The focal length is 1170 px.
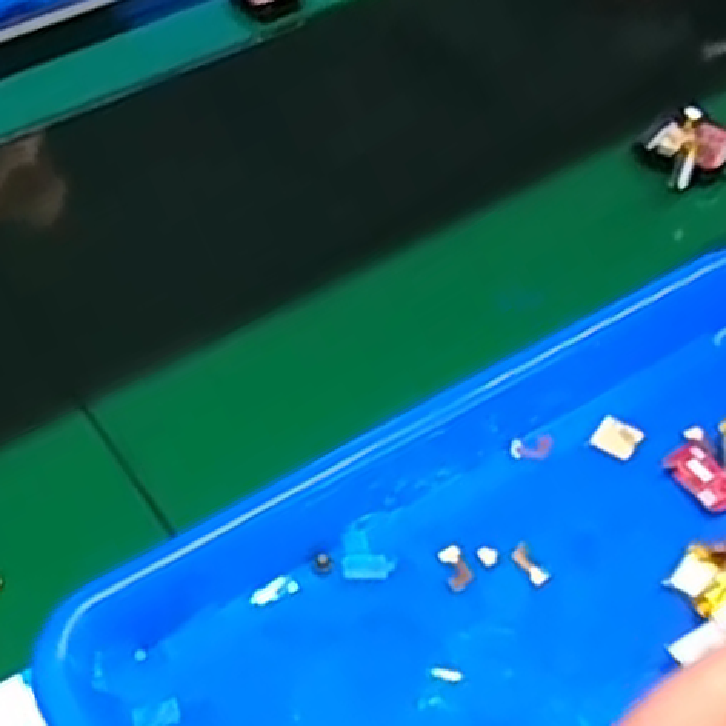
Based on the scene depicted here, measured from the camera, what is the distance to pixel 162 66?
2.243ft

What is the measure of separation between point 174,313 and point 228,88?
0.776ft

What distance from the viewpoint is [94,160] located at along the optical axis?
1.118 m

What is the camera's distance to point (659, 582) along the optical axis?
40.7 cm

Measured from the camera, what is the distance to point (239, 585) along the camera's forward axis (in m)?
0.405

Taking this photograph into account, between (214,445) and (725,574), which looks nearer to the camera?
(725,574)

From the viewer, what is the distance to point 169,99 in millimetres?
1049

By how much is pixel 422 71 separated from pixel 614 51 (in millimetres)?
247

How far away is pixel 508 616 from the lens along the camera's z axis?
39.8 centimetres

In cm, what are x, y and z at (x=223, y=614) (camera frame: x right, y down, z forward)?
(-4.7, 8.4, 39.9)

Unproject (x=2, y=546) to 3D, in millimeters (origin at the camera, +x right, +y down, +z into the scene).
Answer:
(-208, 106, 674)

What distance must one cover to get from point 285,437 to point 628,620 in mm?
346

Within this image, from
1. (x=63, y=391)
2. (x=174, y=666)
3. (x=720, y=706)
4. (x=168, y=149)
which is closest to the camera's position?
(x=720, y=706)

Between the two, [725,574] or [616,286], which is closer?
[725,574]

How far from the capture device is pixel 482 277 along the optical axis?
68.4 cm

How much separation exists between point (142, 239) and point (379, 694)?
0.823 metres

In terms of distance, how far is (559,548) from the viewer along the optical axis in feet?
1.368

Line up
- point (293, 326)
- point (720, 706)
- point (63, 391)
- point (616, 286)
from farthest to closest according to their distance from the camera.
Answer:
1. point (63, 391)
2. point (293, 326)
3. point (616, 286)
4. point (720, 706)

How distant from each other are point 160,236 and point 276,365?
45.3cm

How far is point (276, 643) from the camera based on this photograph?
39.3 centimetres

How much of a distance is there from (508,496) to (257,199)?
0.689 meters

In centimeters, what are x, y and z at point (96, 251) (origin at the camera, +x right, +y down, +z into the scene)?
(-27.0, -11.3, 116.8)
